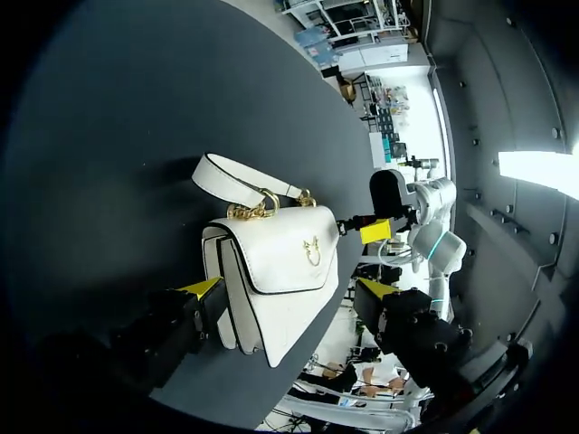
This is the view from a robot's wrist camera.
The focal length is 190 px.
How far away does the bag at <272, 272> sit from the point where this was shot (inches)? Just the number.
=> 6.0
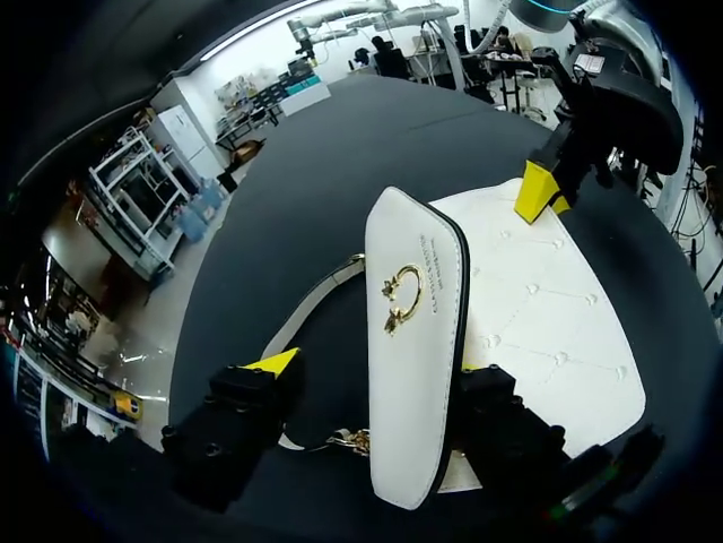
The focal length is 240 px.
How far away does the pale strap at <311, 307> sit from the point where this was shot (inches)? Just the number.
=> 9.0
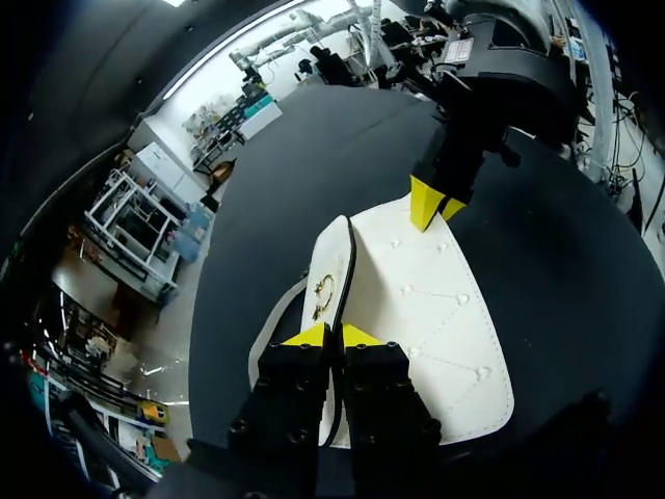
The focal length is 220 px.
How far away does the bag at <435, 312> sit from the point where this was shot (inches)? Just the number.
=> 5.1
